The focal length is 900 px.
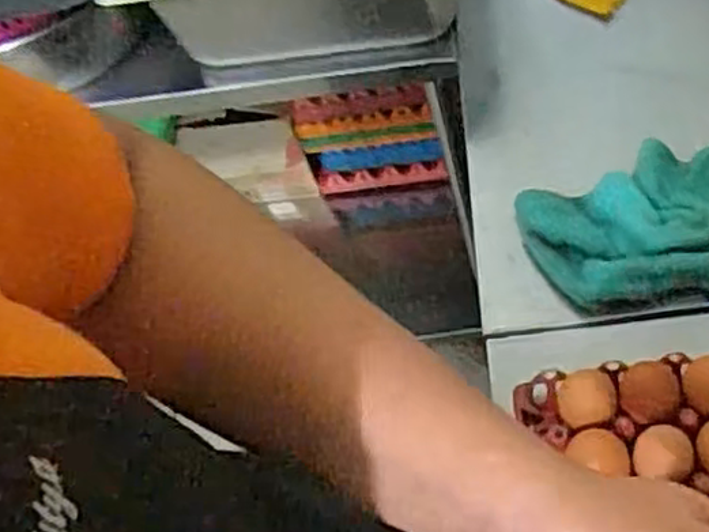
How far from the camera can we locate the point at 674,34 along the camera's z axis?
81.1cm

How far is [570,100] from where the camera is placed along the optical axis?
82.9cm

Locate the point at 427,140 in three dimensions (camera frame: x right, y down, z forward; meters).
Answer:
(0.128, -0.215, 1.539)

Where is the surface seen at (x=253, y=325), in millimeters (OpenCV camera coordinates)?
(-40, 25, 409)

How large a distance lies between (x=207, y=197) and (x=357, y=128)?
107.4 centimetres

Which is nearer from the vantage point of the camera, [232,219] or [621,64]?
[232,219]

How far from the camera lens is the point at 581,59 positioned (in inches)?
32.42

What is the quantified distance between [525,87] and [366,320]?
1.618 feet

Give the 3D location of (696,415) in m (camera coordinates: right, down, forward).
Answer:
(0.237, 0.105, 0.606)

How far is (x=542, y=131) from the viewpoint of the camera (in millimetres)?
843

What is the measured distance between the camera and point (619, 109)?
809mm

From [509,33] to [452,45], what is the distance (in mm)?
59

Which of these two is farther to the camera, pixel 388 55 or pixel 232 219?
pixel 388 55

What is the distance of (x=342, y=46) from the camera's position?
88.4 centimetres

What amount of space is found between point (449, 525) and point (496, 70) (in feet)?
1.870

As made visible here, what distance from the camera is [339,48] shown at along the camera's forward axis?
0.885 meters

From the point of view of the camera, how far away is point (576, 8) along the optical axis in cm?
85.5

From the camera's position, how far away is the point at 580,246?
0.722 meters

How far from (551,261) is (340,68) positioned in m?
0.319

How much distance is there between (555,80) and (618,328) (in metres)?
0.259
